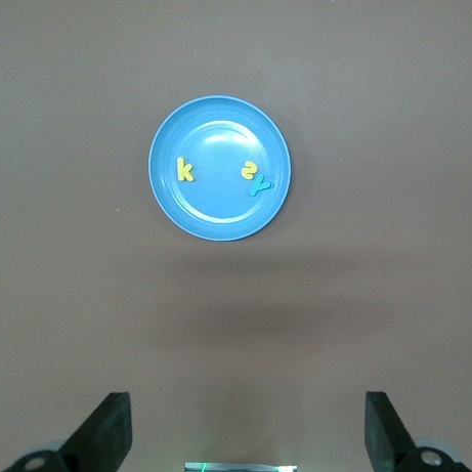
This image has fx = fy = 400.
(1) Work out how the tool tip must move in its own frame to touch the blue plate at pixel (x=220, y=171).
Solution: left: 6.7cm; up: 13.9cm; forward: 41.7cm
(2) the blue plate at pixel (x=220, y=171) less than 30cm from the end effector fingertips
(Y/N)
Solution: N
